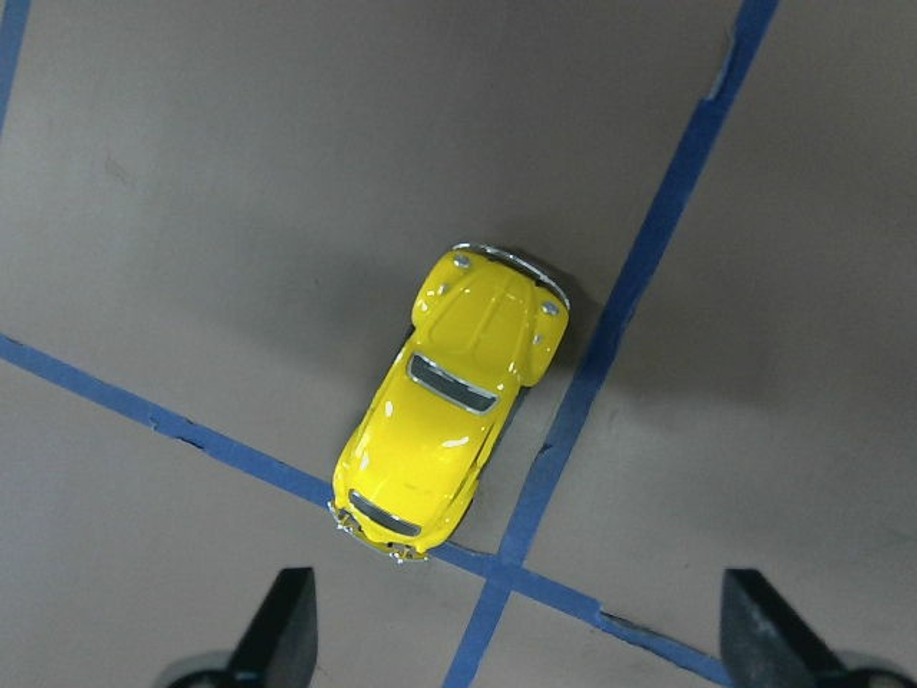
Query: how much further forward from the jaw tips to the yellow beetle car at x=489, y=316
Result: about 2.0 in
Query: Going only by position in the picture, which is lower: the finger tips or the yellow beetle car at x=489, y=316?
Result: the finger tips
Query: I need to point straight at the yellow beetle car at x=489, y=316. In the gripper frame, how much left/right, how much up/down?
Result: left: 0.2 in; up: 2.4 in
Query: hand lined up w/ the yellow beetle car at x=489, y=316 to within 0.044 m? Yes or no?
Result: no
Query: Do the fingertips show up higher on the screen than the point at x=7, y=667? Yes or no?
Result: yes
